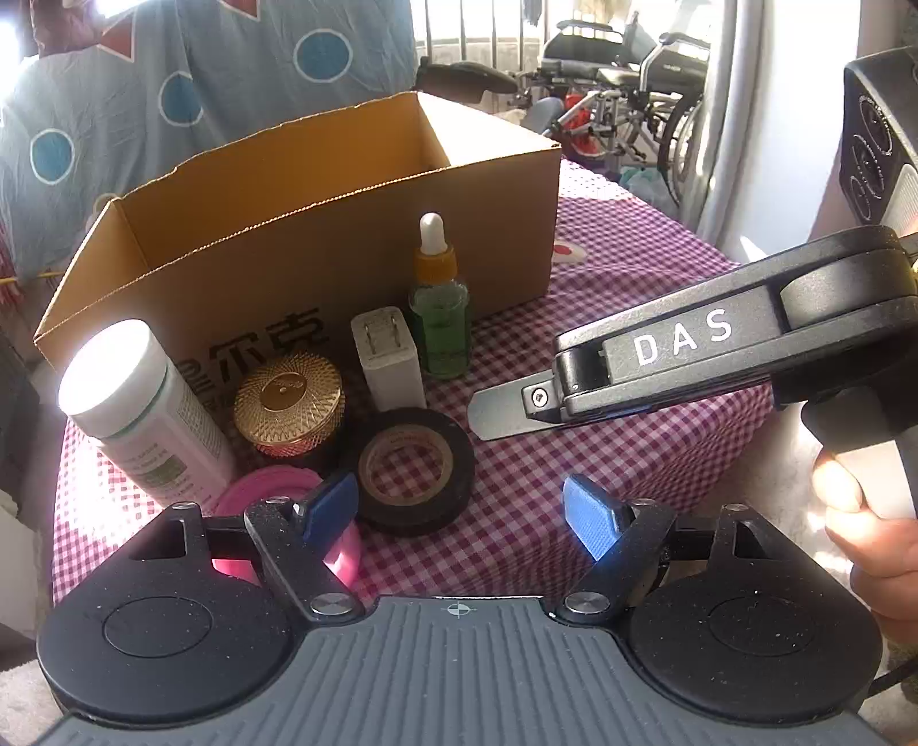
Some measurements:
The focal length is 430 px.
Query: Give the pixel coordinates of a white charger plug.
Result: 391,362
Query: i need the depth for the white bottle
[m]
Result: 0.124 metres
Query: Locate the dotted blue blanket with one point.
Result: 172,104
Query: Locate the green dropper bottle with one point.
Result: 439,327
